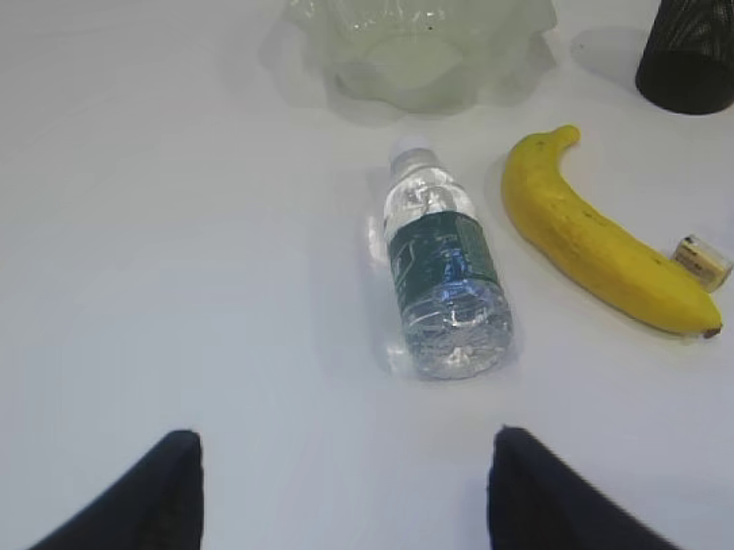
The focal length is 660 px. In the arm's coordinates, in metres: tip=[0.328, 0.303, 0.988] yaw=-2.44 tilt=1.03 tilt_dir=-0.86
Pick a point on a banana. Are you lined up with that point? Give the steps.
Banana: at (604, 239)
Where the gripper would land if lowered vertically: below the picture
Error right in the picture ≈ 0.155 m
Error up in the picture ≈ 0.229 m
Picture right, in the arm's axes = (cos(yaw), sin(yaw)) = (cos(-2.44), sin(-2.44)) = (-0.764, -0.645)
Picture up, in the arm's axes = (-sin(yaw), cos(yaw)) = (0.645, -0.764)
Move = error right · picture right + error up · picture up = 0.155 · (-0.764, -0.645) + 0.229 · (0.645, -0.764) = (0.029, -0.275) m
Goal = tip + move = (0.328, 0.303) + (0.029, -0.275) = (0.357, 0.028) m
Distance to move = √(0.029² + (-0.275)²) = 0.277 m
Lined up (within 0.02 m)? 0.277 ≥ 0.02, so no
